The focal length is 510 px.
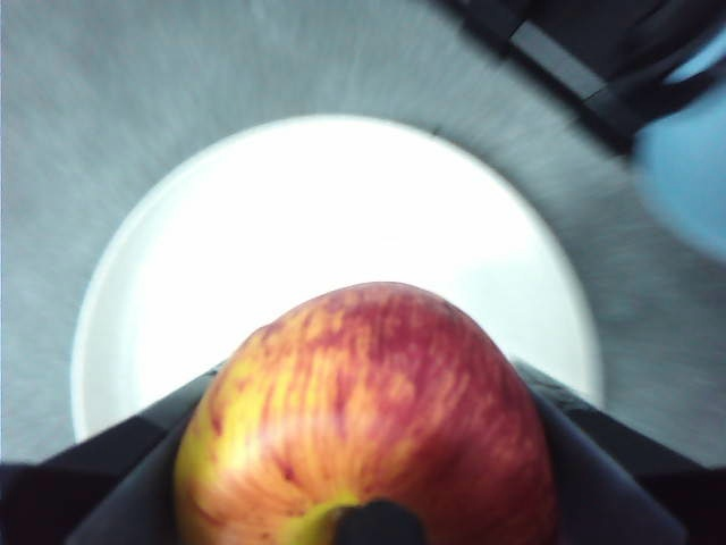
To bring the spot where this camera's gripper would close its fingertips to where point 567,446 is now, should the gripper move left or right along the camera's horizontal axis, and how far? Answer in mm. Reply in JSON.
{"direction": "right", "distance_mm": 35}

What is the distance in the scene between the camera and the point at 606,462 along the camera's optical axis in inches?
3.35

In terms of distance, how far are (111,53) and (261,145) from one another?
0.11 meters

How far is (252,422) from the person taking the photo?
0.07 meters

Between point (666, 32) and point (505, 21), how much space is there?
0.06 m

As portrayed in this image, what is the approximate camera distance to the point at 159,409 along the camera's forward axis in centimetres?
9.9

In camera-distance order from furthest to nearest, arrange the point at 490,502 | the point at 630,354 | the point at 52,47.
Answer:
the point at 52,47 → the point at 630,354 → the point at 490,502

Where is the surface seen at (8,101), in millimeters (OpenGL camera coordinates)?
(-179, 84, -252)

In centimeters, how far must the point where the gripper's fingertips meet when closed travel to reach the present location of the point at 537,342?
9.2

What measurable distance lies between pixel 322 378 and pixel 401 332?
0.047 feet

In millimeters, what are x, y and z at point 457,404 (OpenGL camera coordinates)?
(13, -20, -76)

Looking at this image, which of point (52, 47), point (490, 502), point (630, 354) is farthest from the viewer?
point (52, 47)

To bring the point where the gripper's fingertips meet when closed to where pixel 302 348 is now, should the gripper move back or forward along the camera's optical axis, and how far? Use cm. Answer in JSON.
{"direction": "back", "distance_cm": 5.3}

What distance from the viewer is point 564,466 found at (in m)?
0.09

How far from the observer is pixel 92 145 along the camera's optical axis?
244 mm

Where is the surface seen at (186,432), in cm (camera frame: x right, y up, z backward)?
(-3.1, -2.7, -8.7)

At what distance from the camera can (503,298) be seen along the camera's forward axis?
0.20 meters

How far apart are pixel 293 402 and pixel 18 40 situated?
28.3cm

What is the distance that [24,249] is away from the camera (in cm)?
24.4

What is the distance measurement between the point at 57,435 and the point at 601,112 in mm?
278

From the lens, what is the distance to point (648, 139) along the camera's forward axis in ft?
0.65

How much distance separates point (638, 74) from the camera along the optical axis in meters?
0.20

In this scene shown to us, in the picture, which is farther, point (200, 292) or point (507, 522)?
point (200, 292)

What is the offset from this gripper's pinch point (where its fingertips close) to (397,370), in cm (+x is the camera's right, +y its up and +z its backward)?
(0.4, 1.1, 5.8)

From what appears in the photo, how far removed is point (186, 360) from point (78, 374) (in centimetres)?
4.4

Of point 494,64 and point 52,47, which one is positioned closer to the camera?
point 494,64

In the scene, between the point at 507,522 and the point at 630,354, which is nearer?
the point at 507,522
